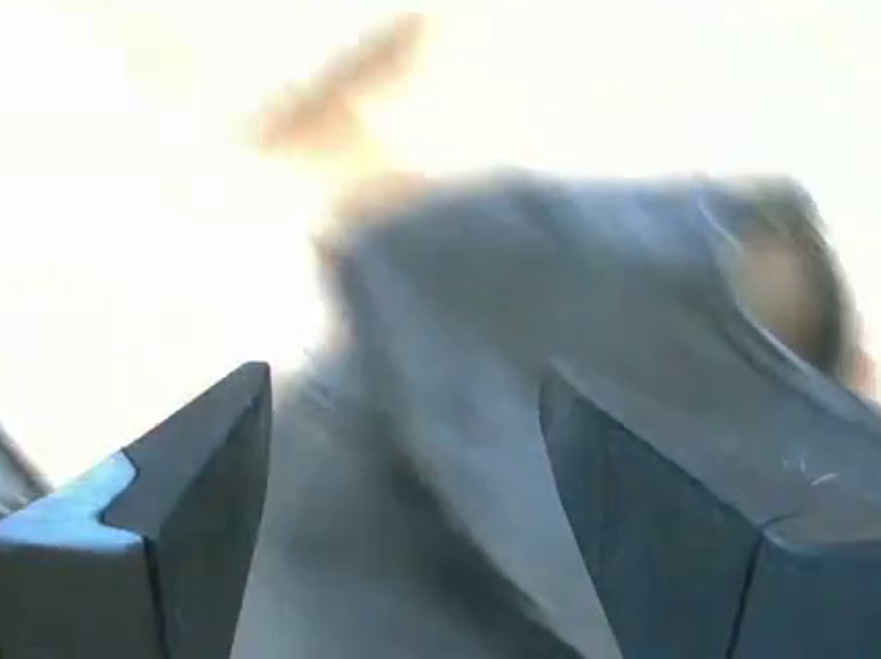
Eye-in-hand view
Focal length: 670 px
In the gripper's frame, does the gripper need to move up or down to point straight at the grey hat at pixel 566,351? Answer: Go down.
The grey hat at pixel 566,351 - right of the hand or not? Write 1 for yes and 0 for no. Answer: 1
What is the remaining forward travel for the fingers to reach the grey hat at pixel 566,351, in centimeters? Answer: Something like 8.8 cm.
